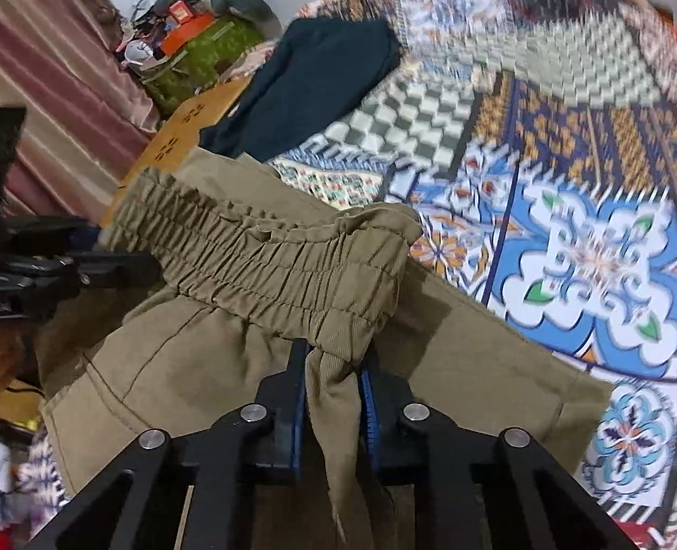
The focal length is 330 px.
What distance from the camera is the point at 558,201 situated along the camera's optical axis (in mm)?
184

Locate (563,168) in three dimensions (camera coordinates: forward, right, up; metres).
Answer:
(0.202, 0.175, 0.081)

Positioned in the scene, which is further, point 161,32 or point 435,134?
point 161,32

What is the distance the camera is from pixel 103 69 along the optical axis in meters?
1.207

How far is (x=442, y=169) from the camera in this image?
21.1cm

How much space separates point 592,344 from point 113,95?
2067 millimetres

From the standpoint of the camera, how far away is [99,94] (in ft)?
4.026

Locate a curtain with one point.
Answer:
(19, 50)

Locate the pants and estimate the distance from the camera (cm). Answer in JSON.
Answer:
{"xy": [472, 360], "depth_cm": 12.3}

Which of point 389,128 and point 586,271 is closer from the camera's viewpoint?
point 586,271

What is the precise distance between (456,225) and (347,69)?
12.57 inches

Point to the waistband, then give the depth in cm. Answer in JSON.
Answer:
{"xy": [254, 258], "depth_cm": 15.0}

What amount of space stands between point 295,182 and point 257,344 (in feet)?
0.463

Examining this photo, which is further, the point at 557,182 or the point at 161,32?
the point at 161,32

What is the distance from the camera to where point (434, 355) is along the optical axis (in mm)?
127

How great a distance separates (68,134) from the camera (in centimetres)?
111.4

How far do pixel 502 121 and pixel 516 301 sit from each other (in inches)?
5.86

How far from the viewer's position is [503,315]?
0.153 metres

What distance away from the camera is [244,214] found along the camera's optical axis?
0.161 m

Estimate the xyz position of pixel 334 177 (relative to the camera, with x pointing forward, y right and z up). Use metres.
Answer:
(0.228, -0.003, 0.069)
